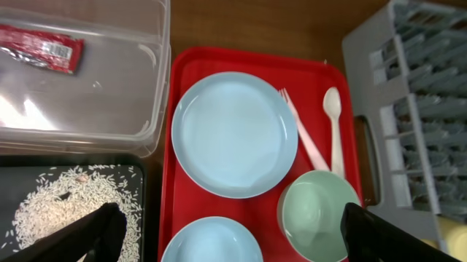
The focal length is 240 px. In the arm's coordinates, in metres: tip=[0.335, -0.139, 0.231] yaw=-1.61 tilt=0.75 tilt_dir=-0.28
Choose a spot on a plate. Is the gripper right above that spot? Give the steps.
Plate: at (236, 138)
Spot straight below the gripper: (194, 201)
Gap right in the picture ≈ 0.056 m
Gap up in the picture ≈ 0.091 m
Picture right, in the arm's axes = (cos(yaw), sin(yaw)) = (cos(-1.61), sin(-1.61)) = (-0.039, -0.999)
Picture up, in the arm's axes = (-sin(yaw), cos(yaw)) = (0.999, -0.039)
Move = gap right × picture right + gap up × picture up = 0.056 × (-0.039, -0.999) + 0.091 × (0.999, -0.039) = (0.089, -0.059) m
New position = tip + move = (0.335, -0.139) + (0.089, -0.059) = (0.424, -0.198) m
Length of the move = √(0.089² + (-0.059)²) = 0.107 m
Lined up (within 0.02 m)? 0.107 ≥ 0.02, so no
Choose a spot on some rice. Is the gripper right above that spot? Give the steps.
Rice: at (46, 213)
Spot straight below the gripper: (194, 201)
Gap right in the picture ≈ -0.174 m
Gap up in the picture ≈ -0.016 m
Picture right, in the arm's axes = (cos(yaw), sin(yaw)) = (cos(-1.61), sin(-1.61)) = (-0.039, -0.999)
Picture up, in the arm's axes = (-sin(yaw), cos(yaw)) = (0.999, -0.039)
Move = gap right × picture right + gap up × picture up = -0.174 × (-0.039, -0.999) + (-0.016) × (0.999, -0.039) = (-0.009, 0.174) m
New position = tip + move = (0.335, -0.139) + (-0.009, 0.174) = (0.326, 0.035) m
Length of the move = √((-0.009)² + 0.174²) = 0.174 m
Lined up (within 0.02 m)? 0.174 ≥ 0.02, so no
